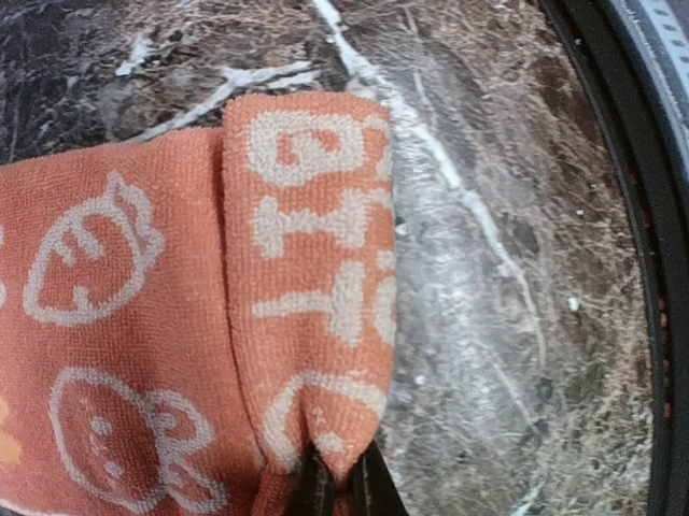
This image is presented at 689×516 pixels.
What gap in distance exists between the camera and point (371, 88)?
0.372 ft

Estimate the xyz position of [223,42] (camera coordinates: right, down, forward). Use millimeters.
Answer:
(-40, -77, 111)

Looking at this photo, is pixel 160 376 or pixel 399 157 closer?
pixel 160 376

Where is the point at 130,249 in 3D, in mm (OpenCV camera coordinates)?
(-55, -3, 90)

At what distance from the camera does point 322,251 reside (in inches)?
3.22

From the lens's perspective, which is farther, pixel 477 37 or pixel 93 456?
pixel 477 37

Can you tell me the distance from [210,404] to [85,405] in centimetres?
4.3

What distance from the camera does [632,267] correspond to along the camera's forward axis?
11.7cm

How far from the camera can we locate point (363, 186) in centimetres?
8.5

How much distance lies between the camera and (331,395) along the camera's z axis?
0.257 ft

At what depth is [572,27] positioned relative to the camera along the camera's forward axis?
0.12 meters

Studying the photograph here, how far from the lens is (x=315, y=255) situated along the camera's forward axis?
0.08 meters

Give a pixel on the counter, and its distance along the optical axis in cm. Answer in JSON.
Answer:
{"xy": [484, 355], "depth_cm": 11.2}

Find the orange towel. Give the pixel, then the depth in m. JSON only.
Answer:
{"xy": [130, 323], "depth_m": 0.089}

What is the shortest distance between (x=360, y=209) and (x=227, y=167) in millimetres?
33

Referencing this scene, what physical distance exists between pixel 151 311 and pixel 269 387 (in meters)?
0.04

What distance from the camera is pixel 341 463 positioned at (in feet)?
0.25

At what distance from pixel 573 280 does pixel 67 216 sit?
0.553 ft
